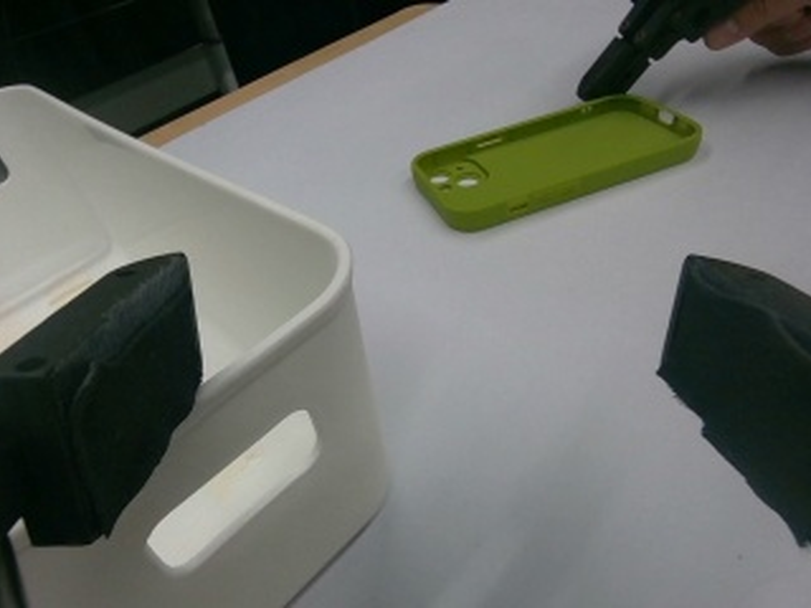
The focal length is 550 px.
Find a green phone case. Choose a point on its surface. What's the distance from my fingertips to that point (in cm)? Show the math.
Where the fingertips would meet: pixel (443, 314), depth ≈ 11.2 cm
Green phone case: pixel (530, 165), depth ≈ 31.8 cm
Forward = object depth − fingertip depth = 31.8 − 11.2 = 20.6 cm
Right of the fingertips ≈ 6.9 cm
Down from the fingertips ≈ -8.2 cm
Straight-line distance = √(forward² + right² + down²) = √(20.6² + 6.9² + (-8.2)²) = 23.2 cm
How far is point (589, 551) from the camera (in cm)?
15.8
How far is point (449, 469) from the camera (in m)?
0.185
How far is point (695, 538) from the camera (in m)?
0.156
